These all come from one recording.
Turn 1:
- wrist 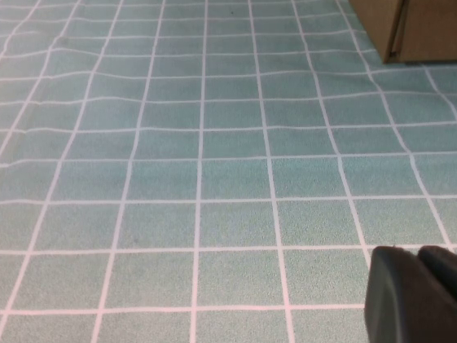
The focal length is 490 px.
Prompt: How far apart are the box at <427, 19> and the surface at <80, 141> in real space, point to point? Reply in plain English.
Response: My estimate is 28.5 cm.

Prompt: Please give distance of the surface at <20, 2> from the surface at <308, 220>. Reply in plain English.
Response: They're about 43.3 cm apart.

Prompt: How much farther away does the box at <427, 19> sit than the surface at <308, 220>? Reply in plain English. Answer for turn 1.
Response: 10.5 cm, approximately.

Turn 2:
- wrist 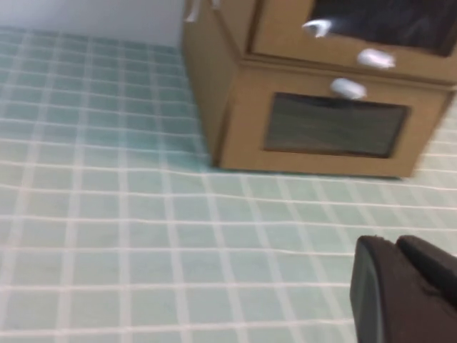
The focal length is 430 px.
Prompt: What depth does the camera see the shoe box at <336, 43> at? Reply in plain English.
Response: About 43.7 cm.

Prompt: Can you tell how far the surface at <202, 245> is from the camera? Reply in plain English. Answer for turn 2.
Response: Its depth is about 42.0 cm.

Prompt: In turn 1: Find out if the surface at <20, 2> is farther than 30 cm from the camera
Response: yes

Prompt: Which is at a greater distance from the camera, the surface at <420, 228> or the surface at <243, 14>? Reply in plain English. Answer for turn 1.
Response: The surface at <243, 14> is the more distant one.

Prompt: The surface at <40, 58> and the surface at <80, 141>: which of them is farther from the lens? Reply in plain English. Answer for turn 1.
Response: The surface at <40, 58> is the more distant one.

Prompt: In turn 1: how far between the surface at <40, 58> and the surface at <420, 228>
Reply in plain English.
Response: About 35.0 cm, straight-line.

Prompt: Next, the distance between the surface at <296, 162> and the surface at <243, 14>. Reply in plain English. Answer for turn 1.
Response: That's roughly 23.8 cm.

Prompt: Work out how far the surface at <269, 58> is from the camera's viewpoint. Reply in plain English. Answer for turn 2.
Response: The surface at <269, 58> sits about 43.6 cm away.

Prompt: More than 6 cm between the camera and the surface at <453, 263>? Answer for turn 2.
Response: yes

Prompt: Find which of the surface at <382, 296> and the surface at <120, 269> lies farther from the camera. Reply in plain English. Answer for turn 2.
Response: The farther one is the surface at <120, 269>.

